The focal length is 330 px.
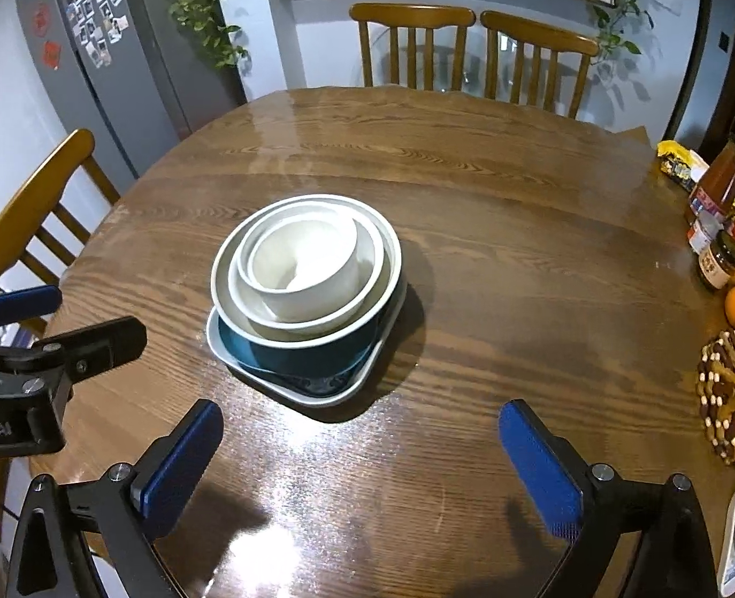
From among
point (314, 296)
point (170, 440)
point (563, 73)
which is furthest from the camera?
point (563, 73)

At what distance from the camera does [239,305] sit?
0.210 metres

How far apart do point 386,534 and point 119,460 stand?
240 millimetres

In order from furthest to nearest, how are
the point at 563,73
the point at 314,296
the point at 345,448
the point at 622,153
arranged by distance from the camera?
the point at 563,73
the point at 622,153
the point at 345,448
the point at 314,296

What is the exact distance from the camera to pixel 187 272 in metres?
0.322

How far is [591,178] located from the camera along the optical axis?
1.238 ft

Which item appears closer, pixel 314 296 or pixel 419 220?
pixel 314 296

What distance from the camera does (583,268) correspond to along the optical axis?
0.292m

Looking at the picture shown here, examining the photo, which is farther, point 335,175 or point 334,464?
point 335,175

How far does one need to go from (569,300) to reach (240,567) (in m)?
0.360

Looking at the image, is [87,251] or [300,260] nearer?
[300,260]

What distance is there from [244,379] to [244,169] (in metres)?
0.313

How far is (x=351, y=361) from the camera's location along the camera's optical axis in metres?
0.219

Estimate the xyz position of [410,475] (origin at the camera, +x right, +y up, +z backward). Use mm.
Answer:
(30, -123, -205)

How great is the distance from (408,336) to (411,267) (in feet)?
0.234

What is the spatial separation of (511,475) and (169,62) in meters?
1.414

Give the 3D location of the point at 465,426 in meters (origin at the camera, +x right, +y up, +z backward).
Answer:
(0.072, -0.093, -0.221)

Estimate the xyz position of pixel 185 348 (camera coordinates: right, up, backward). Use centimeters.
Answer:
(-16.9, -4.5, -27.1)

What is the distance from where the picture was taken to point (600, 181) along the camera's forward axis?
37.4 centimetres

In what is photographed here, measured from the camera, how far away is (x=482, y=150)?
0.413m

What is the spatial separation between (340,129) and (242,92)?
3.899ft

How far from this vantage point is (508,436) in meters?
0.101

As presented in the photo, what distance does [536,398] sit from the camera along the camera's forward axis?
22.7 centimetres
